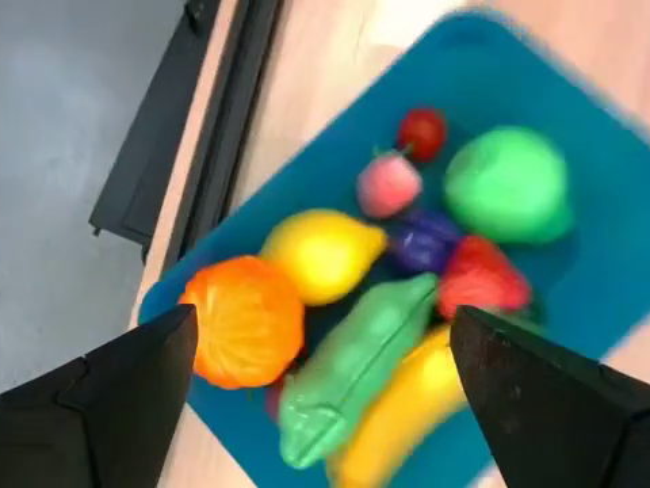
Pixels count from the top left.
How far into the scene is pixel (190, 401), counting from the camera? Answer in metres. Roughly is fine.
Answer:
~0.16 m
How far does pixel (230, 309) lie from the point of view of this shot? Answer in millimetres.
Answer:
~157 mm
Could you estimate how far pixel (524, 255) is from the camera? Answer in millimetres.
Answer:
~216 mm
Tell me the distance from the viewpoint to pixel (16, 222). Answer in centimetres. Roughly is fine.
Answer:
~109 cm
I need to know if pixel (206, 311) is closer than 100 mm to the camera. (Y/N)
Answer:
N
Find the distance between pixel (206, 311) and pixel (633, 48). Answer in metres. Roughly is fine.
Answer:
~0.25 m
